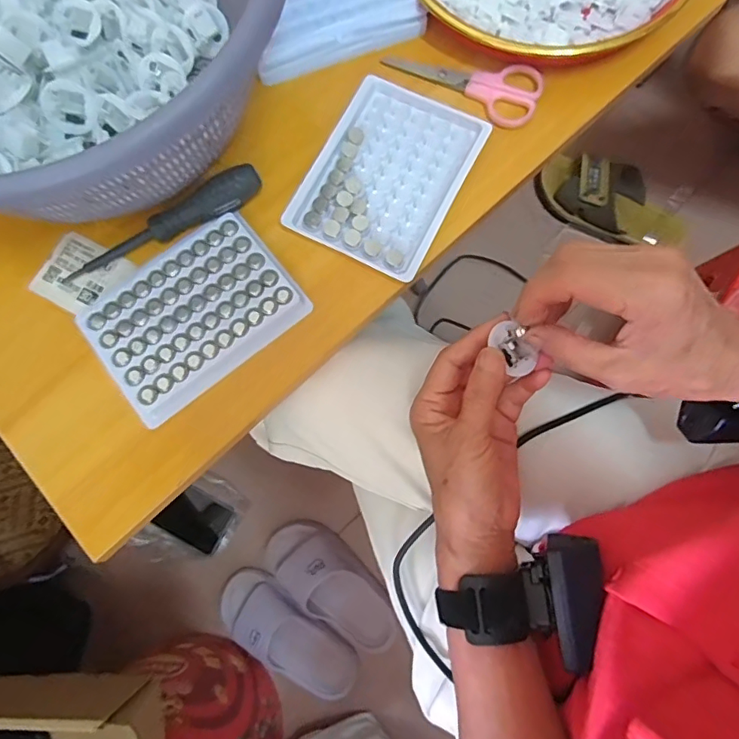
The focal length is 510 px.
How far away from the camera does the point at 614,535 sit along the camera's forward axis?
0.314 m

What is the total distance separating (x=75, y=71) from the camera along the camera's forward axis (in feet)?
1.138

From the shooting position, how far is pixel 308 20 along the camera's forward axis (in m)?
0.371

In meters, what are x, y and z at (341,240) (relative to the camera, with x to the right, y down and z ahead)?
(-0.019, -0.085, 0.340)

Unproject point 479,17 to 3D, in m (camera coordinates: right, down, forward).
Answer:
(0.080, -0.253, 0.370)

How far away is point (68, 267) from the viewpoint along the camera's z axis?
0.349 m

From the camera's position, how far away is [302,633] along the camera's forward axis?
2.365 feet

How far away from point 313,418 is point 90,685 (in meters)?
0.282

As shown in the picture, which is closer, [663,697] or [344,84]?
[663,697]

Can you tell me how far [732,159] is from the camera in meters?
0.890

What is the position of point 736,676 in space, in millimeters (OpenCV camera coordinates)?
(157, 131, 220)

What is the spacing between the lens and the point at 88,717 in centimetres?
35.4

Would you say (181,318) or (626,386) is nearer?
(626,386)

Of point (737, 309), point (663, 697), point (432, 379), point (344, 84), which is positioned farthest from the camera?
point (737, 309)

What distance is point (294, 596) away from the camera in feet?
2.376

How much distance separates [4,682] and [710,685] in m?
0.479

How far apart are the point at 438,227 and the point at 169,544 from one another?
656 millimetres

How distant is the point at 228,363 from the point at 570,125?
0.961 ft

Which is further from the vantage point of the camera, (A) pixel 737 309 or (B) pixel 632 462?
(A) pixel 737 309

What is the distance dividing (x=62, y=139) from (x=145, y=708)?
1.344ft

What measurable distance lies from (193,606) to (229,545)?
0.101 meters

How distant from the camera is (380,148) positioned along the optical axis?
36.0 centimetres

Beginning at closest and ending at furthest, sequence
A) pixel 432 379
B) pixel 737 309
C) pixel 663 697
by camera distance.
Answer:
pixel 663 697 → pixel 432 379 → pixel 737 309
